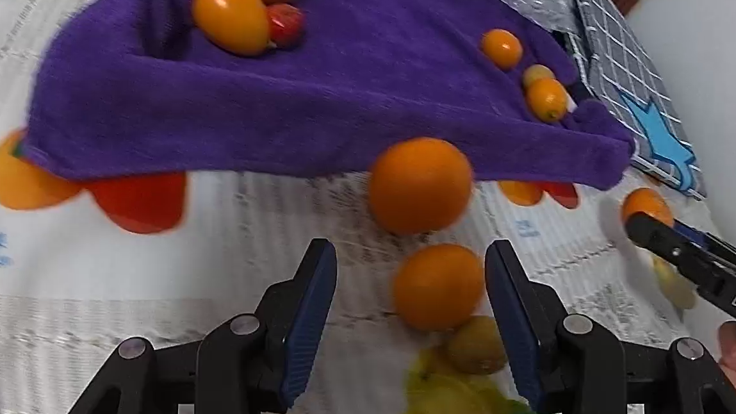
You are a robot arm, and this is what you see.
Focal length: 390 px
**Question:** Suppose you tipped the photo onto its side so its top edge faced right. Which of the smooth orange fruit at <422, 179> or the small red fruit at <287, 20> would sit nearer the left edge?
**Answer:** The smooth orange fruit

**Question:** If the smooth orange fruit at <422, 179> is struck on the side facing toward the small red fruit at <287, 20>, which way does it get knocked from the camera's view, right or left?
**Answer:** Right

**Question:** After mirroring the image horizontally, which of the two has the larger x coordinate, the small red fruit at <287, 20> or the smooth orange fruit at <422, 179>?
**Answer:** The small red fruit

